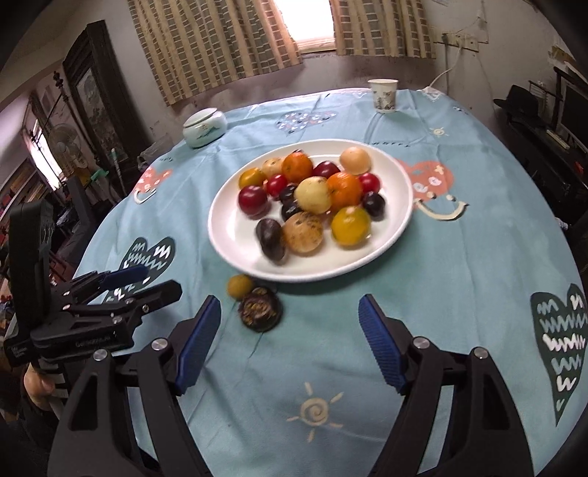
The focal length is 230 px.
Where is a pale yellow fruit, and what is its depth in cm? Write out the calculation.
Position in the image: (313, 197)
Edges: (296, 199), (328, 192)
Span in the image = sqrt((328 - 296)^2 + (199 - 192)^2) = 33 px
Physical span: about 3.4 cm
Depth = focal length * physical span / span in the image = 230 * 3.4 / 33 = 23.7 cm
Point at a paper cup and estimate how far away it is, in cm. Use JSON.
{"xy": [382, 88], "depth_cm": 40.7}
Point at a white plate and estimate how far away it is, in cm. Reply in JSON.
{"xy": [231, 230], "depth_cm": 28.4}
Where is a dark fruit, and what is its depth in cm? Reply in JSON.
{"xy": [374, 204], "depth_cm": 23.3}
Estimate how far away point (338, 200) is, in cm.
23.9
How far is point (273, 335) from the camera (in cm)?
19.5
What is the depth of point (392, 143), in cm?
35.5
